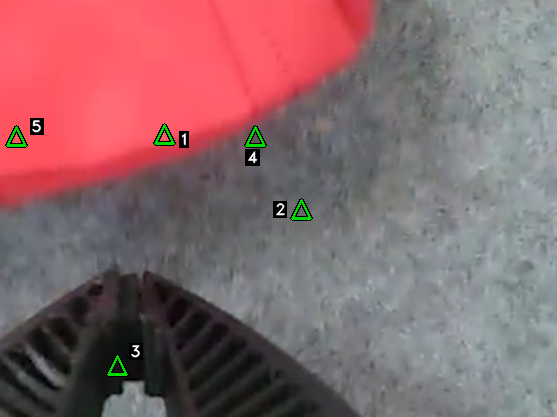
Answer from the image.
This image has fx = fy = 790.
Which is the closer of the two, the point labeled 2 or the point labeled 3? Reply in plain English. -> The closer one is the point labeled 3.
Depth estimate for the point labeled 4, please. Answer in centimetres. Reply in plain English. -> It's 17.4 cm away.
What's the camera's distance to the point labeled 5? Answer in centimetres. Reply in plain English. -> Roughly 12.6 cm from the viewpoint.
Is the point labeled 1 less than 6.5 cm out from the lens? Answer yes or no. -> No.
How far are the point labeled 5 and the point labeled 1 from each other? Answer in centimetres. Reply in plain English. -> 2.5 cm or so.
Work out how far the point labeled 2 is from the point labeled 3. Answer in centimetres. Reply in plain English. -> Around 6.2 cm.
